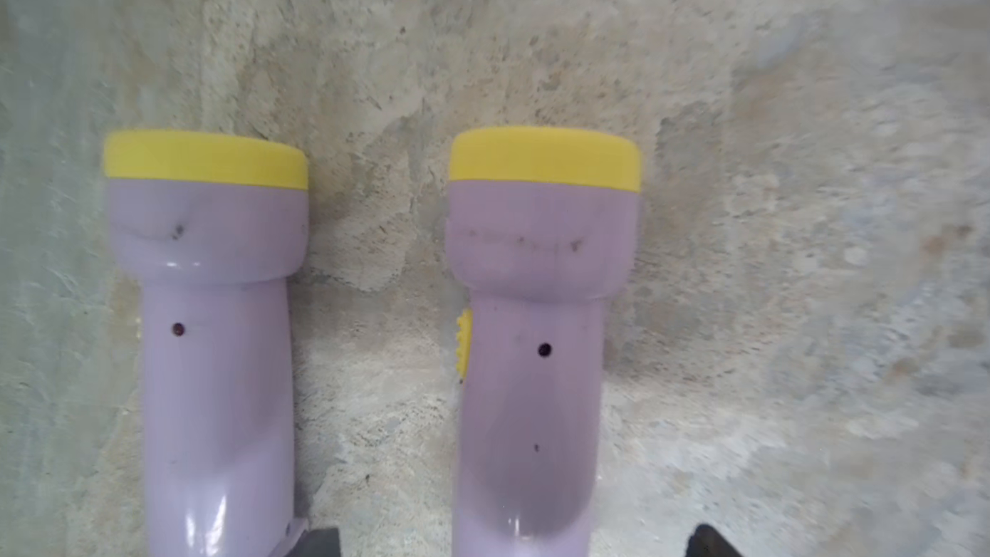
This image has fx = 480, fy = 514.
Query: What forward distance along the gripper's axis separates the fingertips from the twin @ (211, 379)?
Result: Around 34mm forward.
Query: Does the end effector have to travel left to line up with the twin @ (211, 379)?
Result: Yes.
Query: Find how much the twin @ (211, 379) is above or below the end effector axis, per the wrist camera.
Result: About 12mm up.
